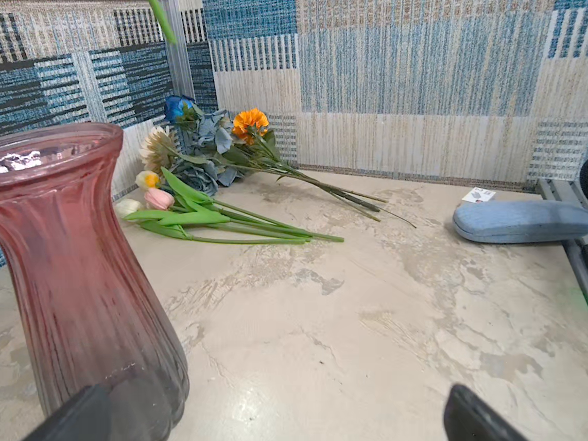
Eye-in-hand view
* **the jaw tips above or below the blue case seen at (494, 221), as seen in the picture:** below
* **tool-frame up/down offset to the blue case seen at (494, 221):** 12.4 centimetres down
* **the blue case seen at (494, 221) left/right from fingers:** 28.4 centimetres to the right
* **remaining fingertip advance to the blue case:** 31.7 centimetres
